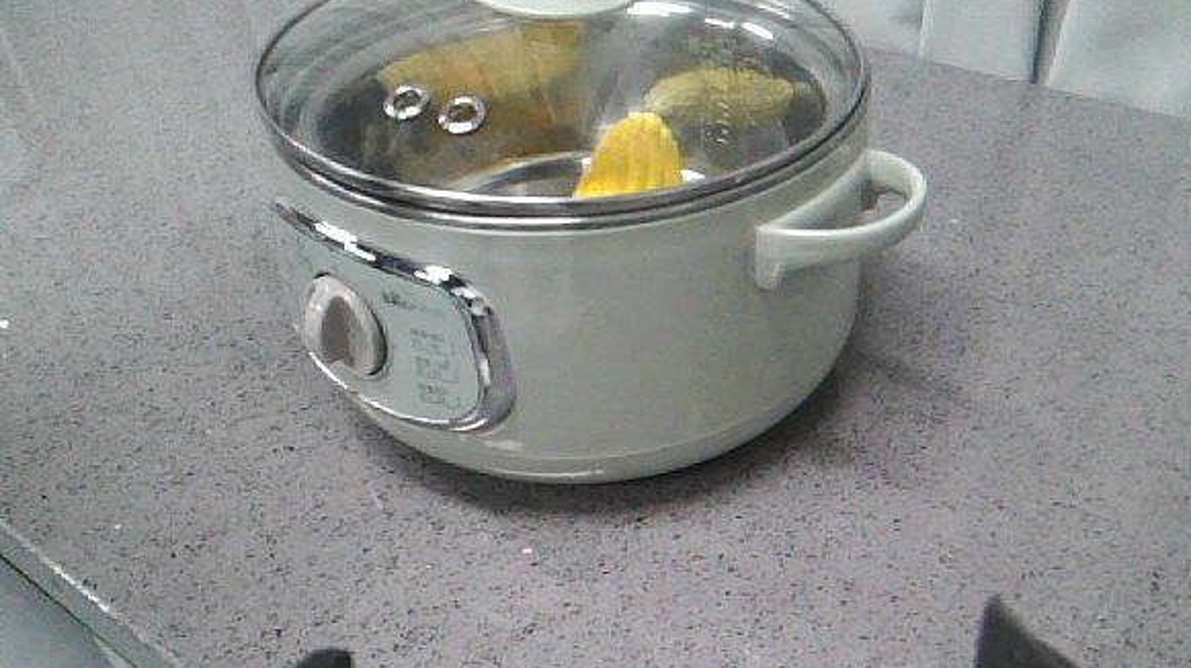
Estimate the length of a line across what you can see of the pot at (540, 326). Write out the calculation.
Actual span ≈ 23.0 cm
Edge pixels: (275, 225), (915, 225)
Span in pixels = 915 - 275 = 640 px
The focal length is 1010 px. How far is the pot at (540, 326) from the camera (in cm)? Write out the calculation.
Depth = focal length × actual span / span in pixels = 1010 × 23.0 / 640 = 36.3 cm
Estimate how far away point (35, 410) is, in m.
0.47
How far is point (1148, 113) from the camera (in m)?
0.66
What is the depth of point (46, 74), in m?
0.76
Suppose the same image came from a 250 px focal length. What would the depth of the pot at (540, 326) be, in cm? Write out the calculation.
Depth = focal length × actual span / span in pixels = 250 × 23.0 / 640 = 9.0 cm
